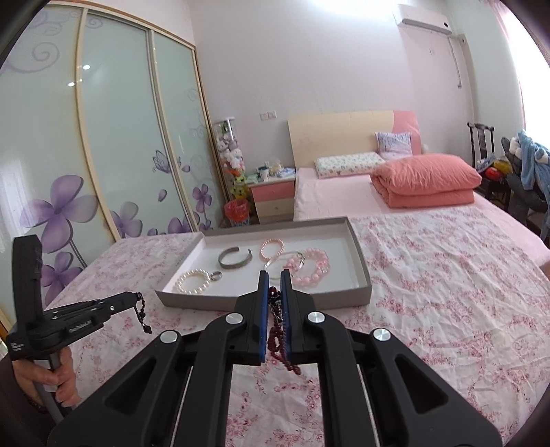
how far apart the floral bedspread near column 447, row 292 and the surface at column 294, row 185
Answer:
around 186.6 cm
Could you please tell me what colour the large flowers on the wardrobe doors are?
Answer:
The large flowers on the wardrobe doors are purple.
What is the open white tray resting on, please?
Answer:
A patterned bedspread
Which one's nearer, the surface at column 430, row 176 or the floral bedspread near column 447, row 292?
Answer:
the floral bedspread near column 447, row 292
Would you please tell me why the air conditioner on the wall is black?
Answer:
The air conditioner on the wall is actually white, not black.
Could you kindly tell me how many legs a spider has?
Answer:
A spider has eight legs.
